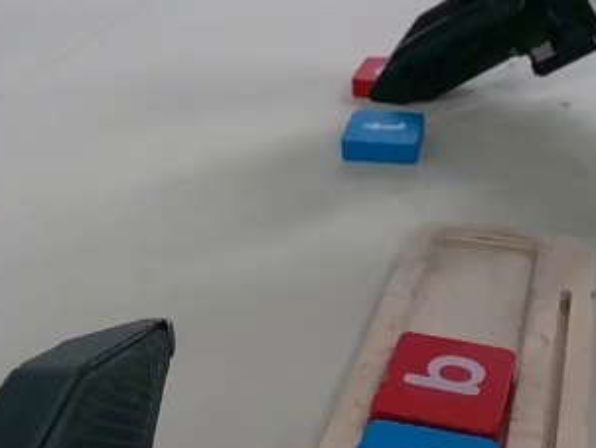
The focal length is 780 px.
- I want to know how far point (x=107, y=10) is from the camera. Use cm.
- Roughly 53.6 cm
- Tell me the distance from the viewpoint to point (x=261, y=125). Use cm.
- Roughly 36.8 cm
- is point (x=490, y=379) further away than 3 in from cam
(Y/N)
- Y
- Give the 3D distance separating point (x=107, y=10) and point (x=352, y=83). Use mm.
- Roughly 226 mm
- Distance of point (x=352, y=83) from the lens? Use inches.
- Roughly 15.0 in
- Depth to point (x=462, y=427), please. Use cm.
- Roughly 17.9 cm
